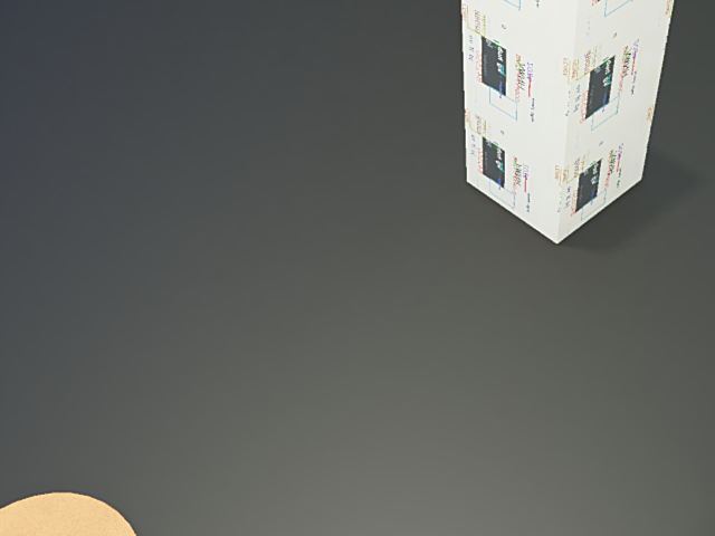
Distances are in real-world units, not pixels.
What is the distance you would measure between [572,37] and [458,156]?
6.28 inches

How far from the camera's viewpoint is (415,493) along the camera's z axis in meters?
0.386

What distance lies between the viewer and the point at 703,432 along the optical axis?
1.275 ft

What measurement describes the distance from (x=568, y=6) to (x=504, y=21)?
44 mm

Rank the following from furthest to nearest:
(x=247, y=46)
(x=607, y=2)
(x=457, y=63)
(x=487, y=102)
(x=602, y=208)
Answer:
(x=247, y=46), (x=457, y=63), (x=602, y=208), (x=487, y=102), (x=607, y=2)

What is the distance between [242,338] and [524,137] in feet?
0.585

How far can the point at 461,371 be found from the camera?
0.424 m

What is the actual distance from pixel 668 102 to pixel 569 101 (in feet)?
0.557

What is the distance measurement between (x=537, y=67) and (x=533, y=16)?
26 millimetres

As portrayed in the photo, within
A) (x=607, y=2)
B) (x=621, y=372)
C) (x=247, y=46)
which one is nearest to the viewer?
(x=607, y=2)

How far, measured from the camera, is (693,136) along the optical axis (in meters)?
0.511

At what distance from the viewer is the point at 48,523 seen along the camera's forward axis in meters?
0.393

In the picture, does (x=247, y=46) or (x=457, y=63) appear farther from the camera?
(x=247, y=46)

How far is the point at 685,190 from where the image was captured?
0.484 meters

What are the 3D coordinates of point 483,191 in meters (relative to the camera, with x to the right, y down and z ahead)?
(0.073, -0.044, 0.500)

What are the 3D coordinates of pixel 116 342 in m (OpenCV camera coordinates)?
(-0.129, 0.040, 0.462)

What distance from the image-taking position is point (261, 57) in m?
0.614

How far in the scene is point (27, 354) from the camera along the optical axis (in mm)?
463

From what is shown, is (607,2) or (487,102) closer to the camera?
(607,2)

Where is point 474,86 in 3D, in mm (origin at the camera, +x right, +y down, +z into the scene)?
(61, -94, 449)

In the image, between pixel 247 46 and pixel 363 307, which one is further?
pixel 247 46

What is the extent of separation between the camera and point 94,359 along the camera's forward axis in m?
0.456

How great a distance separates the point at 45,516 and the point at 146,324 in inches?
4.47
